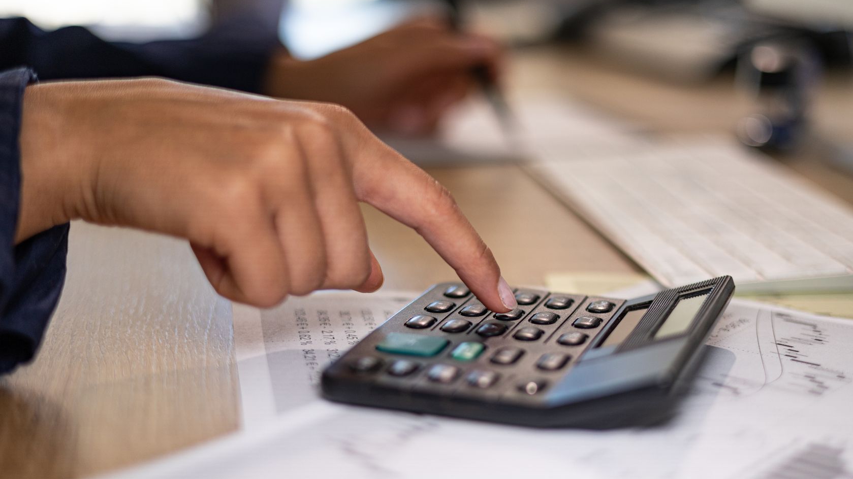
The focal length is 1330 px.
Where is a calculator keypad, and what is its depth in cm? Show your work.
Location: (482, 345)
Endpoints: (343, 364), (610, 319)
Apparent size = sqrt((610 - 343)^2 + (364 - 319)^2) = 271 px
True size: about 9.2 cm
Distance = focal length * true size / apparent size = 1330 * 9.2 / 271 = 45.2 cm
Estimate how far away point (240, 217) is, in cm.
43.8
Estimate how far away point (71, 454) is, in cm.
41.3
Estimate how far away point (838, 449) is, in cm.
42.2
